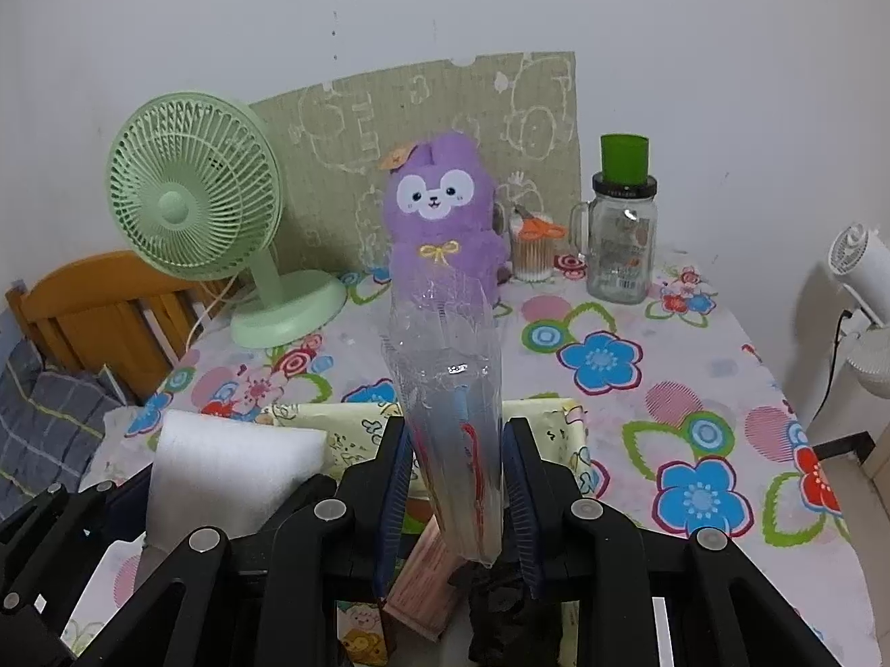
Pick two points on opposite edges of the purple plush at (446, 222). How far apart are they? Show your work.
Actual size ≈ 12.0 cm
Endpoints: (389, 231), (491, 215)
Size in the image = √((491 − 389)² + (231 − 215)²) = 103 px
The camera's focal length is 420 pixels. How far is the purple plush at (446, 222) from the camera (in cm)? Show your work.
Distance = focal length × actual size / size in the image = 420 × 12.0 / 103 = 48.9 cm
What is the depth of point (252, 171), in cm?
34.3
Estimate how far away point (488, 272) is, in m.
0.47
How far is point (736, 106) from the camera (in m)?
0.42
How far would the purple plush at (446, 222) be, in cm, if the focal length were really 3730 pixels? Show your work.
Distance = focal length × actual size / size in the image = 3730 × 12.0 / 103 = 434.6 cm
